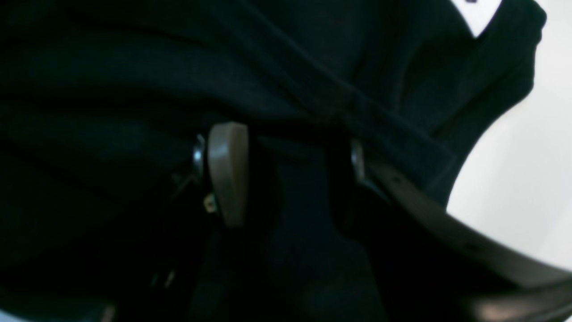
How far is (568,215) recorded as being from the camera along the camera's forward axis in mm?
168
